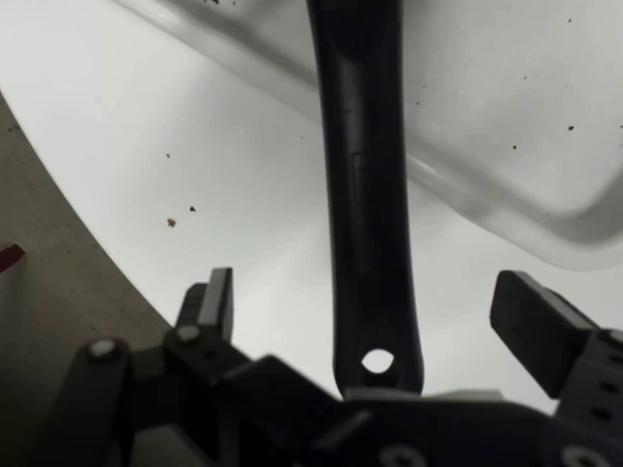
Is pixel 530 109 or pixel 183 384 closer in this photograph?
pixel 183 384

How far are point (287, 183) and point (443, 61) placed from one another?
8.8 cm

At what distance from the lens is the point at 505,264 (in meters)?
0.24

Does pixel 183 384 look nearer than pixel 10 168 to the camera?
Yes

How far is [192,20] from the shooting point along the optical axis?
0.19 metres

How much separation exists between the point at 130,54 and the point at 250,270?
12.3 cm

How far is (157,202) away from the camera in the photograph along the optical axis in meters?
0.24

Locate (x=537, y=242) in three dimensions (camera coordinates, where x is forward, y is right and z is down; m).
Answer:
(0.204, 0.092, 0.004)

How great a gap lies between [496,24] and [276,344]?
0.19 m

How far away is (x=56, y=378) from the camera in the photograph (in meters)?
1.21

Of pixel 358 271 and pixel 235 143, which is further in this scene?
pixel 235 143

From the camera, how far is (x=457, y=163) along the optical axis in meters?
0.22

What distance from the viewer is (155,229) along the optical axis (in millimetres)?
250

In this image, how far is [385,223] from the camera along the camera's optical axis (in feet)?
0.50

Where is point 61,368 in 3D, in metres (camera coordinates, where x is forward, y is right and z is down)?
(1.193, -0.652, 0.354)

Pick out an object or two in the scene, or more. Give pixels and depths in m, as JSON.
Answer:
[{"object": "pan handle", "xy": [368, 180], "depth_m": 0.149}]

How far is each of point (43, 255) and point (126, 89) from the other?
3.273 feet

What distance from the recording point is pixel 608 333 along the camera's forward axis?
12.3 centimetres
